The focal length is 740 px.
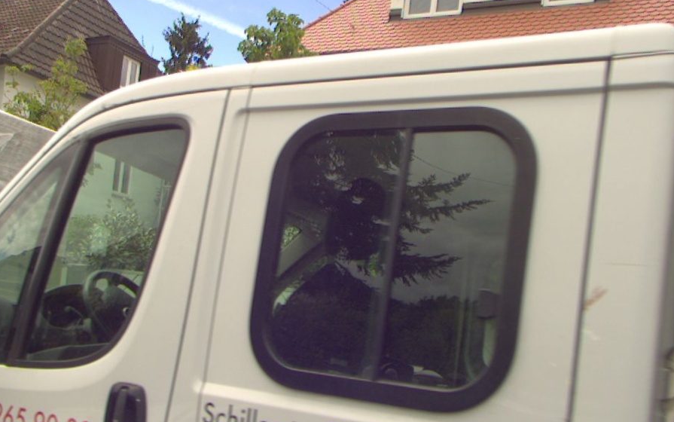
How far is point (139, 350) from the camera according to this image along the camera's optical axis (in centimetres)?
184

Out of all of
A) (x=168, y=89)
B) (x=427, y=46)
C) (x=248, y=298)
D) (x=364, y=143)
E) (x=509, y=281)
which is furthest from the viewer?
(x=168, y=89)

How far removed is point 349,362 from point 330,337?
3.2 inches

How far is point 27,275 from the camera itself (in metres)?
2.10

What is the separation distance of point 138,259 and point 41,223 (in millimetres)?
703

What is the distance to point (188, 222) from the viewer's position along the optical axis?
190 centimetres

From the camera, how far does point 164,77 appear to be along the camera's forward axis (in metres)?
2.06

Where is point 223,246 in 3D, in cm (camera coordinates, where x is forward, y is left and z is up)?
(183, 29, -8)

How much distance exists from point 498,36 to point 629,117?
0.28m

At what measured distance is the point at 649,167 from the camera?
4.44 ft

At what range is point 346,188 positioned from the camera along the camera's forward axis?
5.88 ft

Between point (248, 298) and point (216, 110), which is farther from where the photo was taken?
point (216, 110)

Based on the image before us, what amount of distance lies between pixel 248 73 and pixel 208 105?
131mm

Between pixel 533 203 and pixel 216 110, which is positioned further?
pixel 216 110

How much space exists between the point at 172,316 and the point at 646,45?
1186 millimetres

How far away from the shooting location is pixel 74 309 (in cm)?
261

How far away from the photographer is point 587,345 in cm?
127

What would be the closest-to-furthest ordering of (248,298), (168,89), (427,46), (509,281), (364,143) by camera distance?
1. (509,281)
2. (427,46)
3. (248,298)
4. (364,143)
5. (168,89)

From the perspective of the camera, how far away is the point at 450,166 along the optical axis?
5.38 feet

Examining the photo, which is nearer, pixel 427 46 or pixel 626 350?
pixel 626 350

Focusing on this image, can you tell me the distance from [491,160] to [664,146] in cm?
37

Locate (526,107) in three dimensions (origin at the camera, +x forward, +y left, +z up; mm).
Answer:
(1511, -357, 186)

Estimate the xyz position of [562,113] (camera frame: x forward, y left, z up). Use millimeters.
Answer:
(1603, -451, 186)
